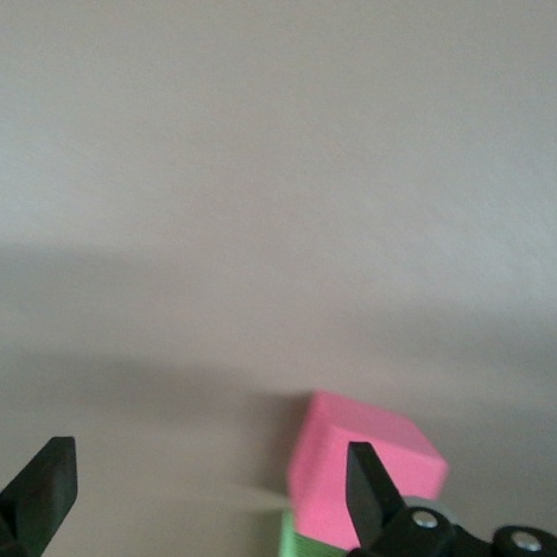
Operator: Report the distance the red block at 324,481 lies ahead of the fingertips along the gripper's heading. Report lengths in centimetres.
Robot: 5.7 centimeters
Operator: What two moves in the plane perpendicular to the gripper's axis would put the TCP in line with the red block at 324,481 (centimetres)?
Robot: right 5.1 centimeters, then down 3.7 centimeters
